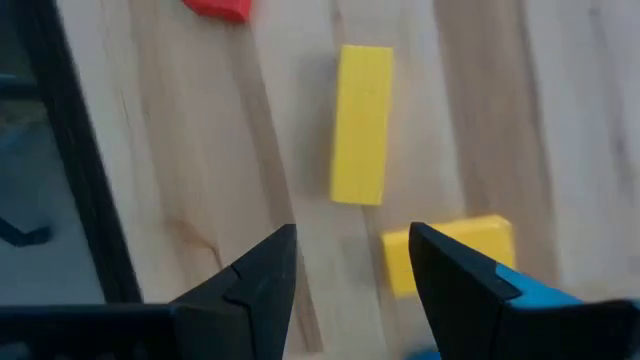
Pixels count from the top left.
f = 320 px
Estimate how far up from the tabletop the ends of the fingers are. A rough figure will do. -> 0.06 metres
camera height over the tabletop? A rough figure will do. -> 0.16 metres
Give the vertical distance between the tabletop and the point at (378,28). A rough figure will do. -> 0.00 metres
